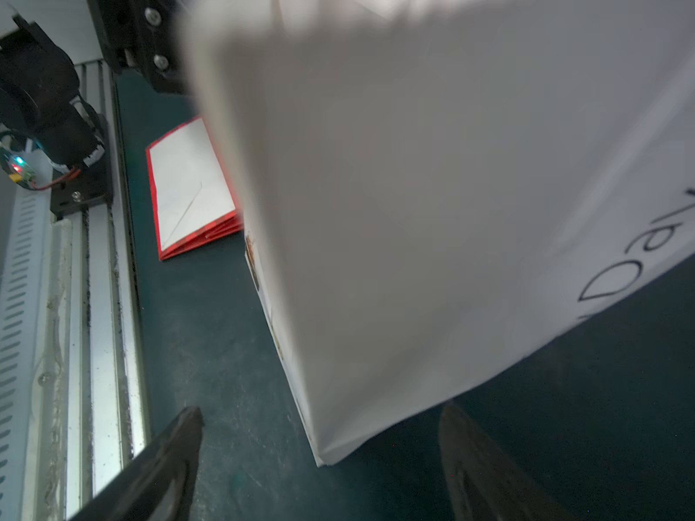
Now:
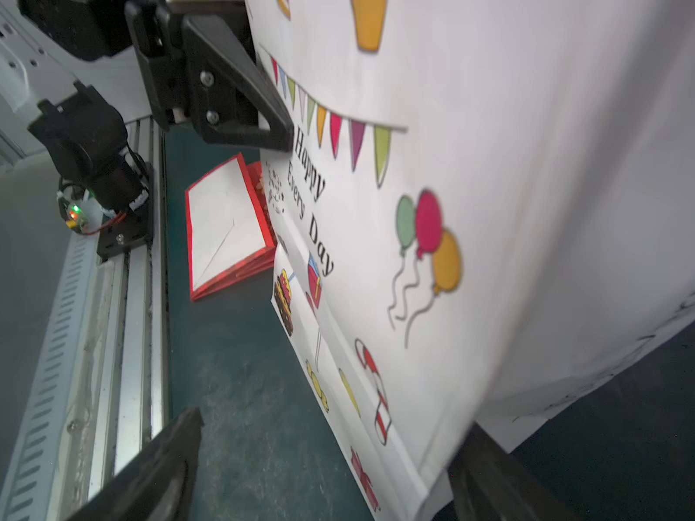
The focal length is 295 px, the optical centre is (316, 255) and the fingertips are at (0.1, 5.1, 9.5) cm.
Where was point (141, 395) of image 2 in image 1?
[113, 348]
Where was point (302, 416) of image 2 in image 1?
[271, 361]
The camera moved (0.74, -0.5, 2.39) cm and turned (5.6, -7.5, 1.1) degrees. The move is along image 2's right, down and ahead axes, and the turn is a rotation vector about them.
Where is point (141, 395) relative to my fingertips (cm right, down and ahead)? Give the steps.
Match in image 1: (113, 348)
Lens distortion: small
Without the rotation = (113, 348) rotated by (-5.6, 7.5, -1.1) degrees = (162, 376)
Parallax in x = 162 - 141 = 21 px
Pixels from centre = 162 - 316 = -154 px
Depth = (focal length × move right - pixels from centre × move ahead) / parallax = (295 × 0.74 - (-154) × 2.39) / 21 = (218.3 - (-368.06)) / 21 = 586.36 / 21 = 27.9 cm
Right of the camera ≈ -16.7 cm
Down from the camera ≈ 12.4 cm
Offset = (right, down, depth) - fingertips = (-16.7, 12.4, 27.9) - (0.1, 5.1, 9.5) = (-16.8, 7.3, 18.4) cm
Between the fingers? no
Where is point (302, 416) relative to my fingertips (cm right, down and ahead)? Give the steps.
Match in image 1: (271, 361)
Lens distortion: small, but non-square pixels can throw off triangulation
Depth by eye ≈ 24.5 cm
Right of the camera ≈ -1.2 cm
Down from the camera ≈ 12.5 cm
Offset = (right, down, depth) - fingertips = (-1.2, 12.5, 24.5) - (0.1, 5.1, 9.5) = (-1.3, 7.4, 15.0) cm
Between the fingers? no
